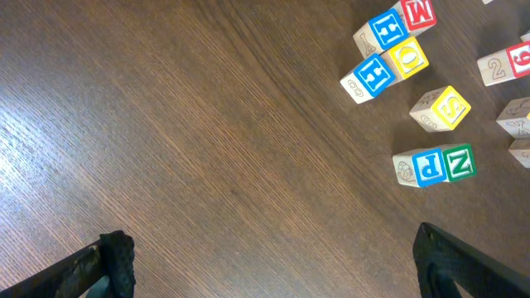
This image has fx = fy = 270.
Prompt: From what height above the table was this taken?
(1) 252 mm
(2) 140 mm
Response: 1

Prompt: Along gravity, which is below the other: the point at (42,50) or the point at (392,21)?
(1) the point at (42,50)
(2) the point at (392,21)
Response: 1

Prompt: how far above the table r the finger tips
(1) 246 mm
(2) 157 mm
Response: 2

